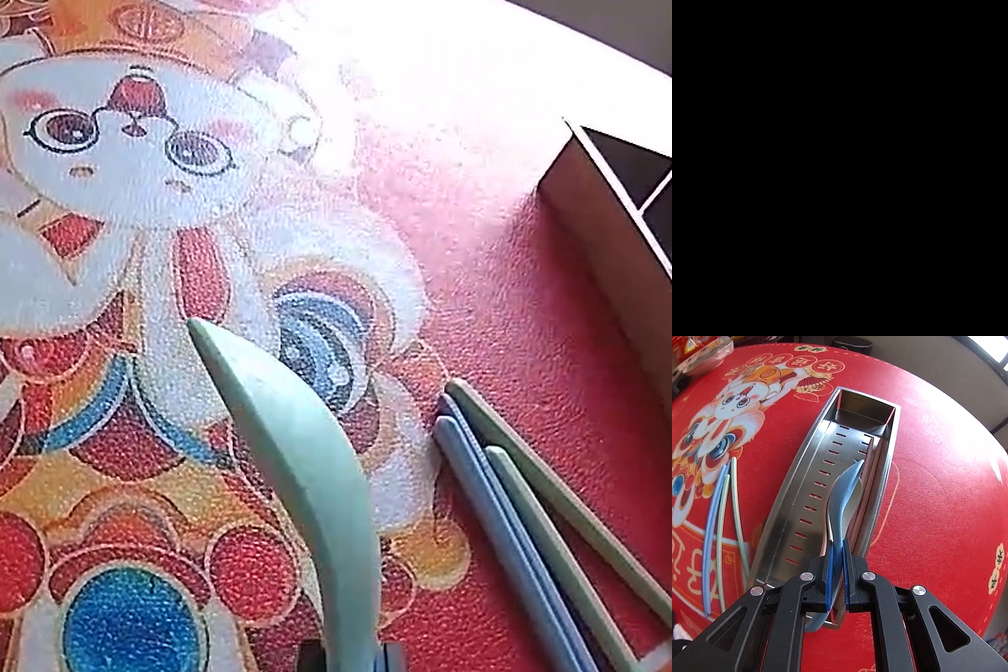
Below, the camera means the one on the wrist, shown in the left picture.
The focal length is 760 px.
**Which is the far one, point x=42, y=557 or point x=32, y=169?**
Point x=32, y=169.

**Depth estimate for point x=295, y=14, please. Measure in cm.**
41 cm.

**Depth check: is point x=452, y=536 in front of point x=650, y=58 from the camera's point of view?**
Yes.

